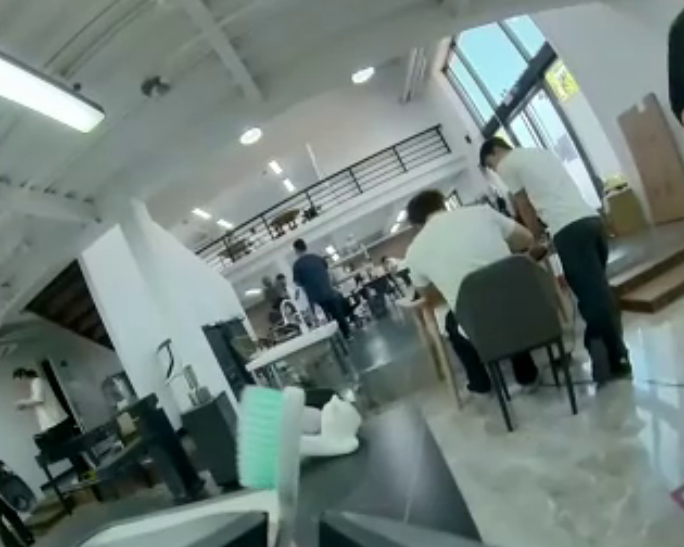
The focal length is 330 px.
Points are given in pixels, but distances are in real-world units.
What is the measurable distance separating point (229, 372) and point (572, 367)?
2.927m

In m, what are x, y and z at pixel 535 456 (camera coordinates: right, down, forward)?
(0.843, 0.713, 1.159)

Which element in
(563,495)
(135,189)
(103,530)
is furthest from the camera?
(135,189)

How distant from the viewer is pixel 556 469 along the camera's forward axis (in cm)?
102.6

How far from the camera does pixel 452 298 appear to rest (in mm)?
1553

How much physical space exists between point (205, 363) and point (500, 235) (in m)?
2.343

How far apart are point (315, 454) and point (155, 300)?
2700mm

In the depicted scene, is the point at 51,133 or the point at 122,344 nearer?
the point at 51,133

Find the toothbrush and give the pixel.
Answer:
[270,435]

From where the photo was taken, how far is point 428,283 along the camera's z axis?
1.739m

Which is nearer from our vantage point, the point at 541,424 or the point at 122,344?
the point at 541,424

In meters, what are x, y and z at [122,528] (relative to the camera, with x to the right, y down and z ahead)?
(-0.344, 0.394, 0.340)

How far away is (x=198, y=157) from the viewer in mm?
2622

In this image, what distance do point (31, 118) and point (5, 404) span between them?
3.947m

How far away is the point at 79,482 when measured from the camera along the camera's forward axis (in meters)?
2.319

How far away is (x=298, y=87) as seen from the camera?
2.617 meters

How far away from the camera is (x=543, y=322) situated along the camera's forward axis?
1271 millimetres

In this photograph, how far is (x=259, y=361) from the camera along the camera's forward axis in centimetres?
225.9
